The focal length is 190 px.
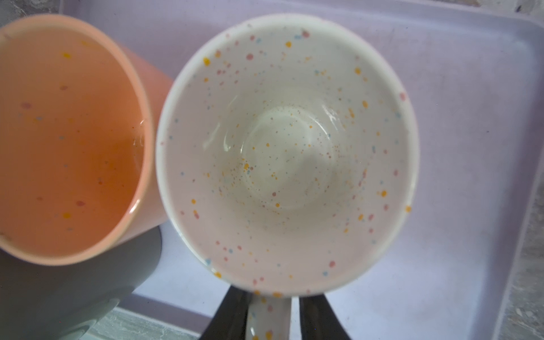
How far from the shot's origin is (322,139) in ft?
0.448

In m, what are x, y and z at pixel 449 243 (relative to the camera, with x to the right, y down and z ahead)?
(0.138, 0.056, 0.148)

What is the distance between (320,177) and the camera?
14.1cm

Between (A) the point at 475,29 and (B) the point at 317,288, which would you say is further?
(A) the point at 475,29

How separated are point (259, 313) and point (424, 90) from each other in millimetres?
177

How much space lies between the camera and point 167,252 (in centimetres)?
17.0

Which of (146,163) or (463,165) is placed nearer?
(146,163)

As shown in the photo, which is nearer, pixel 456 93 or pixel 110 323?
pixel 456 93

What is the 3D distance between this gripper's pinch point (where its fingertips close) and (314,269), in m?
0.033

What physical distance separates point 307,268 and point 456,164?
152mm

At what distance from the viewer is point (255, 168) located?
0.473ft

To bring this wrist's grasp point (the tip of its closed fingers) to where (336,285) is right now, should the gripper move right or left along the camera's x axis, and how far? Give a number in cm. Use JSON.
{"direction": "right", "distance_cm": 2.0}

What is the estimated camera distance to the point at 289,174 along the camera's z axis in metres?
0.143

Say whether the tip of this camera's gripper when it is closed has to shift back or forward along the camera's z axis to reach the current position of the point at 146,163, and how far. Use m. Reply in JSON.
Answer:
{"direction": "back", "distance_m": 0.021}

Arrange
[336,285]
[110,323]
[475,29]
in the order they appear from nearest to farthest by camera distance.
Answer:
[336,285], [475,29], [110,323]

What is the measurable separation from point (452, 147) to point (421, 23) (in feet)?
0.297

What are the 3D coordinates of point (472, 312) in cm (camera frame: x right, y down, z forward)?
(15.5, 10.5, 14.7)

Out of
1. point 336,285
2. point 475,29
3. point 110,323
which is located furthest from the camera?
point 110,323

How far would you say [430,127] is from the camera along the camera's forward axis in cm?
14.6

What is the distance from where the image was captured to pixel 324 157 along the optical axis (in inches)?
5.46

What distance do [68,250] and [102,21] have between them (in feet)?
0.610

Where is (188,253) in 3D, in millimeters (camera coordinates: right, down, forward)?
(-74, 71, 168)

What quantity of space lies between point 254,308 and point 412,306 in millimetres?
153

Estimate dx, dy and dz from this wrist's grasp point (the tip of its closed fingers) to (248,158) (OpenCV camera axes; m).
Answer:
(-0.018, -0.057, 0.049)

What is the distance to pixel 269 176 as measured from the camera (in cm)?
14.4

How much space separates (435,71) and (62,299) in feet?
0.883

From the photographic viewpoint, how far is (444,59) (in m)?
0.144
